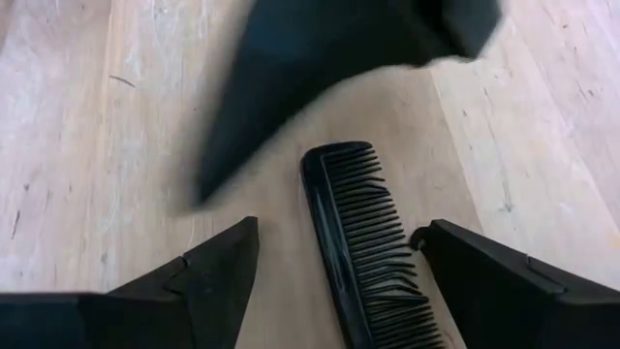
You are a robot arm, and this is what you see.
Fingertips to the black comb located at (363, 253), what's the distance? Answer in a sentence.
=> From the fingertips, the distance to the black comb located at (363, 253) comes to 0.011 metres.
